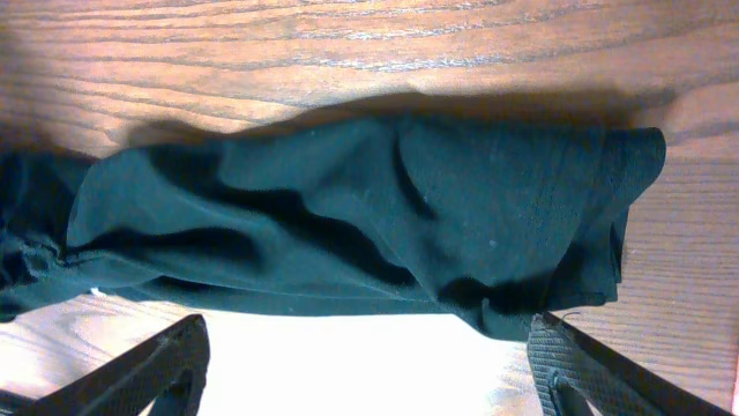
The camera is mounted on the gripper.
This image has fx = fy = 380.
Query: Please estimate how far the dark cloth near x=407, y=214 lies ahead of the gripper tips along its pointing axis.
[A] 7 cm [B] 11 cm
Result: [B] 11 cm
Query: Follow the gripper's pointing line: does it get within 1 cm of the dark cloth?
[A] No [B] Yes
Result: [A] No
